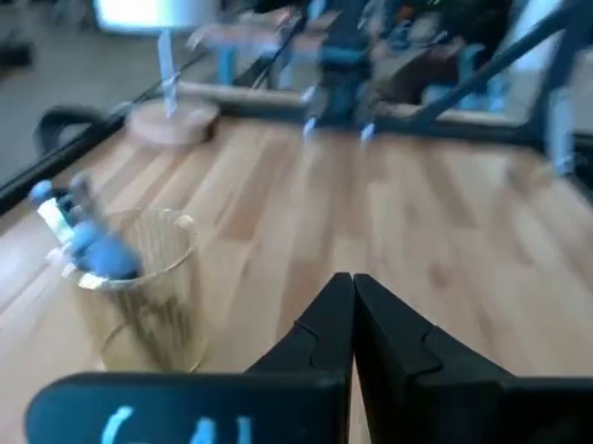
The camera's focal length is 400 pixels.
How far back from the lens is the point at x=125, y=154? Use mm.
Answer:
~619 millimetres.
Which one is more distant from the lens: the point at x=22, y=304 or the point at x=222, y=366?
Answer:
The point at x=22, y=304.
Which sits closer to the camera, the point at x=194, y=147 or the point at x=410, y=349, in this frame?
Answer:
The point at x=410, y=349.
From the camera, how far is the point at x=356, y=426? Use mm.
Answer:
~271 millimetres.
What is the distance between the camera and the point at x=365, y=311? Use mm.
Answer:
~85 millimetres.
Between the point at x=365, y=311 and the point at x=356, y=426, what's the distance? Use mm.
Answer:
~224 millimetres.
